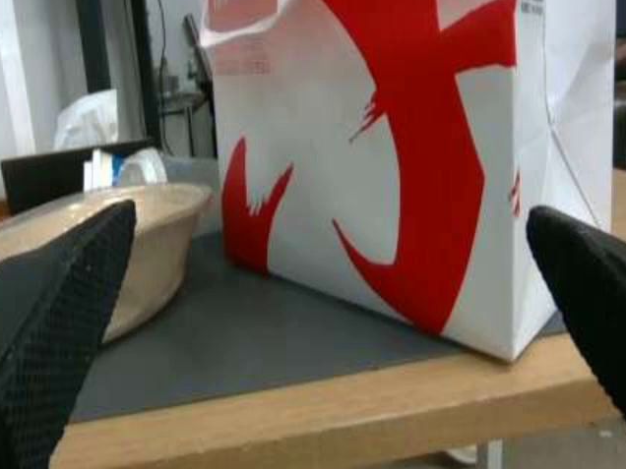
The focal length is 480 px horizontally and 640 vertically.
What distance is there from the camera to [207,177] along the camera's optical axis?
0.525 metres

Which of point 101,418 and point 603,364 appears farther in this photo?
point 101,418

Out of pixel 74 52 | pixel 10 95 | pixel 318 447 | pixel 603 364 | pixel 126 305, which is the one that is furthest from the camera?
pixel 74 52

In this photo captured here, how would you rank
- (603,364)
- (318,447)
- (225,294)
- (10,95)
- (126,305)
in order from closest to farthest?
1. (603,364)
2. (318,447)
3. (126,305)
4. (225,294)
5. (10,95)

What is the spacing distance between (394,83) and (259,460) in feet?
0.564

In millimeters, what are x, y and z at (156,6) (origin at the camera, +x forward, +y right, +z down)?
(2509, -853, -935)

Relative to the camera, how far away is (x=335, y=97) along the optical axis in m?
0.311

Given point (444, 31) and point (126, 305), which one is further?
point (126, 305)

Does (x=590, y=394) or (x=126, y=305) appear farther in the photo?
(x=126, y=305)

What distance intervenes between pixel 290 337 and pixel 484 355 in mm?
123

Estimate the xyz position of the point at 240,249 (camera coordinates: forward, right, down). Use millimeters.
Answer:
(441, -67, 10)

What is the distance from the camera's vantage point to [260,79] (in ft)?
1.196

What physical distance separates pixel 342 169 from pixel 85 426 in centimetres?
19.5

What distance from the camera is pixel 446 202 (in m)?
0.271

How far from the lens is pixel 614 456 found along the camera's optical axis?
1.352 m

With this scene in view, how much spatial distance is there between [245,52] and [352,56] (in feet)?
0.373

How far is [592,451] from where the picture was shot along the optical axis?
1.376 meters

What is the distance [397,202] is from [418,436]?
0.103 m

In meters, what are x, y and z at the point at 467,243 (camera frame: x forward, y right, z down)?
(0.268, 0.084, 0.003)

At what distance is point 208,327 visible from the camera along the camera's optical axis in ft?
1.162

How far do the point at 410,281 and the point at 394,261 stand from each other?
0.014 m

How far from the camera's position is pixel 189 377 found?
302 mm

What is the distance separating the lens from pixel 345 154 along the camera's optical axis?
0.316 m
